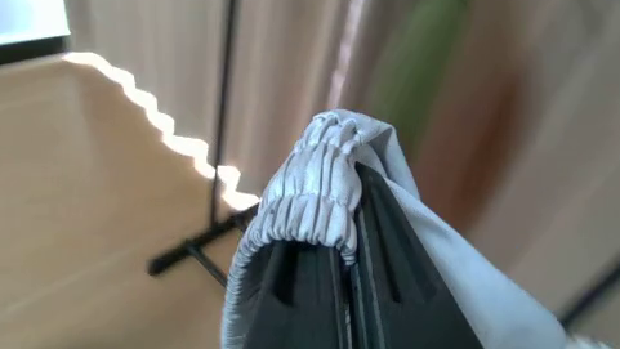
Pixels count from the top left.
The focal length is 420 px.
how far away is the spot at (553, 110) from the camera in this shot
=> 65.9 centimeters
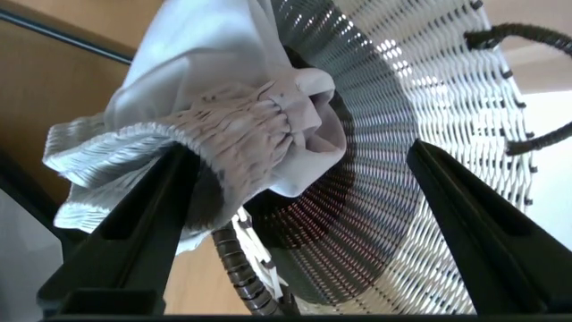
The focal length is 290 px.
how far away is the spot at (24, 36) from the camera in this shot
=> 48.6 centimeters
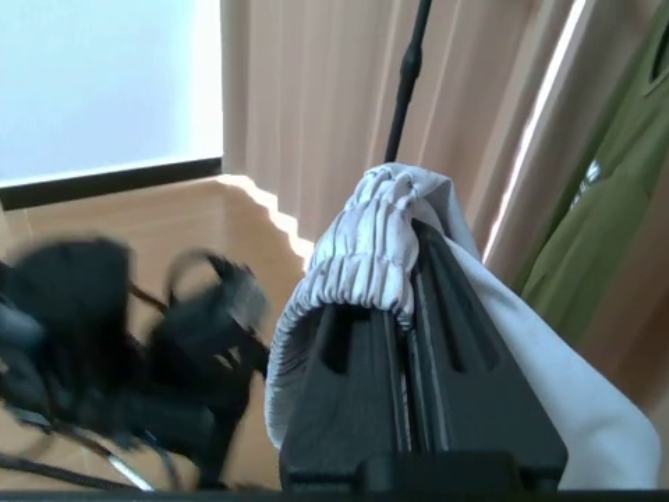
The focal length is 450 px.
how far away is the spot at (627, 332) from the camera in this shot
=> 73.5 centimeters
